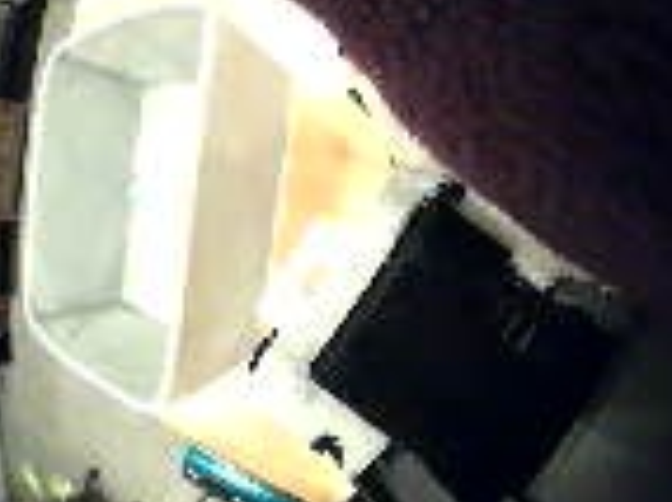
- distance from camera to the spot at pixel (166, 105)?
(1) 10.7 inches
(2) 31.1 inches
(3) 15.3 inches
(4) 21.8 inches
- (3) 15.3 inches
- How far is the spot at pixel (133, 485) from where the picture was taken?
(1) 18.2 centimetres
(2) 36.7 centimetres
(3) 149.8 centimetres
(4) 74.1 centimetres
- (3) 149.8 centimetres
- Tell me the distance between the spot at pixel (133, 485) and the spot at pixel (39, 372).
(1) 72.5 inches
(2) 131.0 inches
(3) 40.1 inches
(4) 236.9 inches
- (3) 40.1 inches
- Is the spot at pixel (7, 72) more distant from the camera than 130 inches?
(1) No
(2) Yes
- (1) No
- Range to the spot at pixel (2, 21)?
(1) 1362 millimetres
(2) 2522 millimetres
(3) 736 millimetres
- (1) 1362 millimetres
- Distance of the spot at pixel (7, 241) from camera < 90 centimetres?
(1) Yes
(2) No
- (2) No
